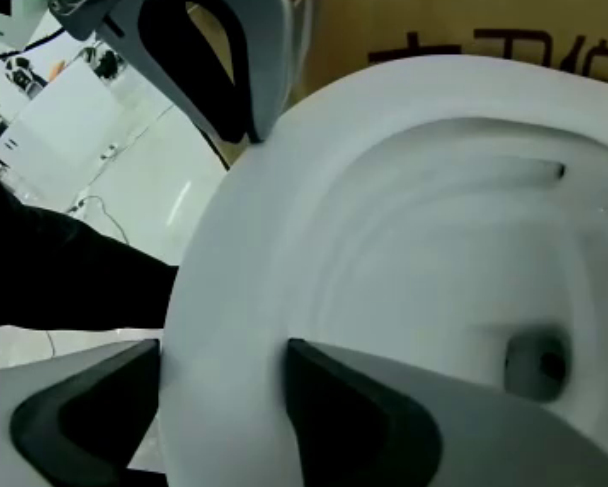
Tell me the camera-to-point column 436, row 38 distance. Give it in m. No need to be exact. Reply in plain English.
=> The camera sees point column 436, row 38 at a depth of 0.17 meters.
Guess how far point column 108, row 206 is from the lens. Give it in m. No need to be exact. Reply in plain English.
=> Point column 108, row 206 appears at a camera distance of 0.96 meters.
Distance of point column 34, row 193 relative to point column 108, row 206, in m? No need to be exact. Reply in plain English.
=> The Euclidean distance from point column 108, row 206 to point column 34, row 193 measures 1.46 meters.
